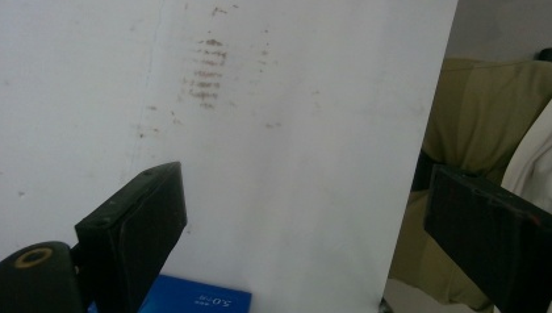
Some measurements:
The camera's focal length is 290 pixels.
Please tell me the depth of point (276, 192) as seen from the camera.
12.0in

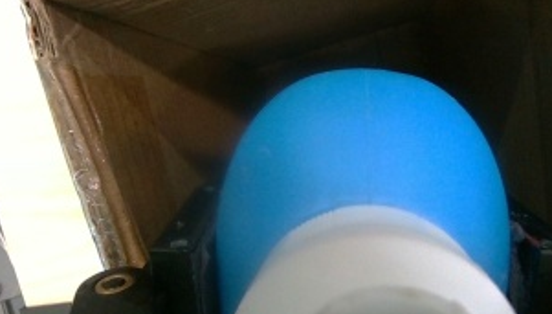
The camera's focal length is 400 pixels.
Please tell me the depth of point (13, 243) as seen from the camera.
12.1in

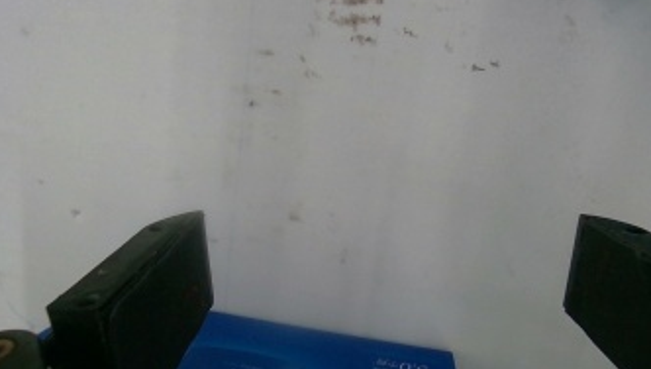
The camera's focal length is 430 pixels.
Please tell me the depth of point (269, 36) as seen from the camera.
10.4in

